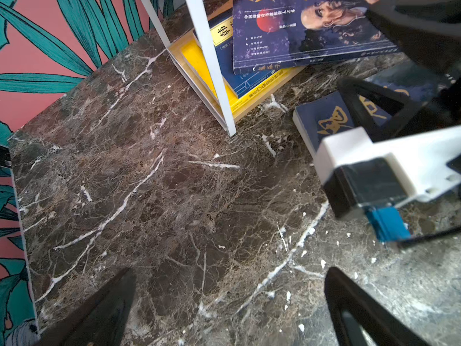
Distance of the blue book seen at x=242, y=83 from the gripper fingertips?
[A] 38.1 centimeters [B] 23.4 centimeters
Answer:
B
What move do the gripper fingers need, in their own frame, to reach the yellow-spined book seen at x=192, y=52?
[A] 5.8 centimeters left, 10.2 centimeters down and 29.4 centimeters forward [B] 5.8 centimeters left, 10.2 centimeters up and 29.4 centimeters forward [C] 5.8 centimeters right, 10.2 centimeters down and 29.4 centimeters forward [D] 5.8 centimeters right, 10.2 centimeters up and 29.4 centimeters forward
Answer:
B
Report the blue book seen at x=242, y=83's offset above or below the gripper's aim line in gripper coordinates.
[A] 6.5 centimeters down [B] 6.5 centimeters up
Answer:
B
